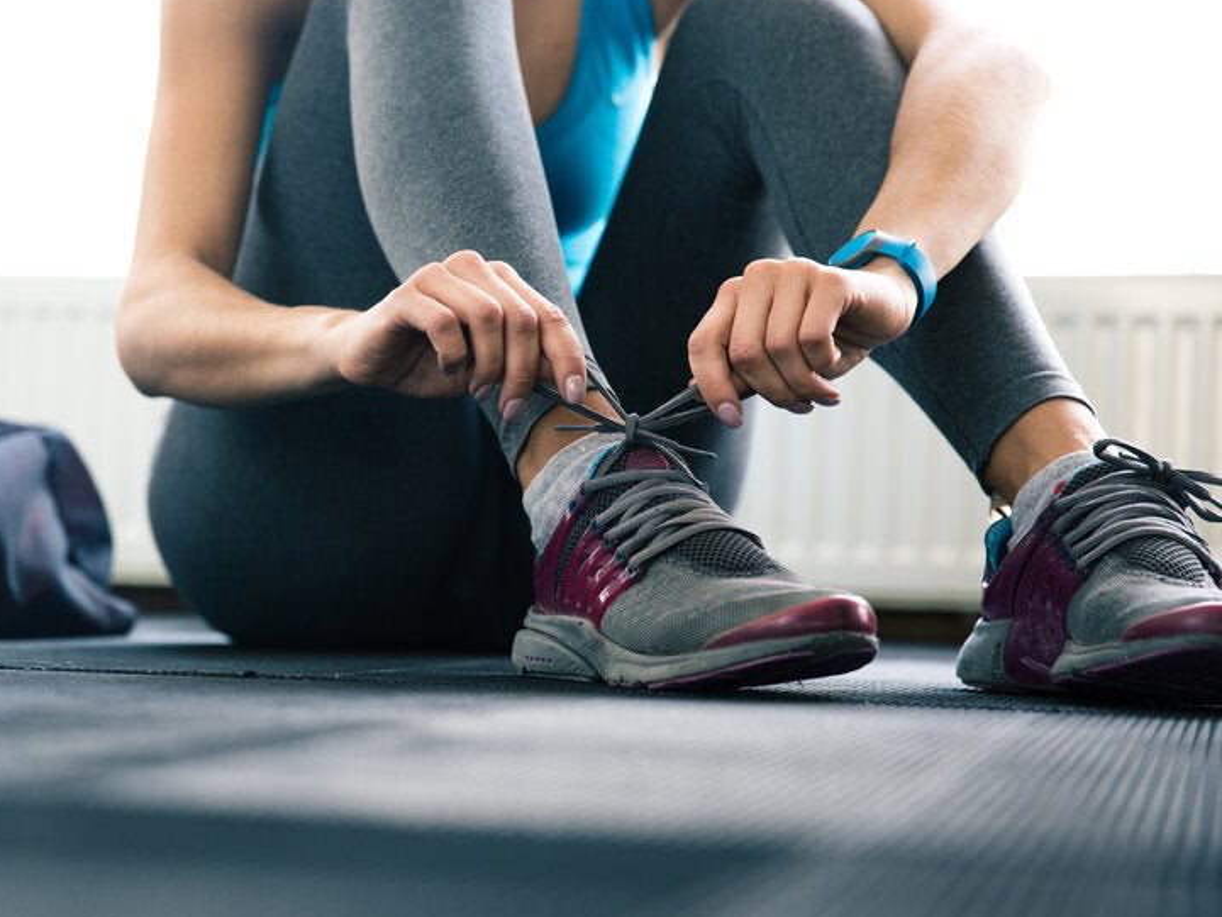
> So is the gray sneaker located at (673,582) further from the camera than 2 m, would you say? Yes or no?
No.
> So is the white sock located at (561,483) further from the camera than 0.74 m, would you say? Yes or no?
Yes.
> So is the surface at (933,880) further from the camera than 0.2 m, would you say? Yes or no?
Yes.
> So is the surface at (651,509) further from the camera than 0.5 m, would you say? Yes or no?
Yes.
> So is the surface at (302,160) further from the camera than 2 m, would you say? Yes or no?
No.
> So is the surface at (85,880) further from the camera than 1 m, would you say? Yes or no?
No.
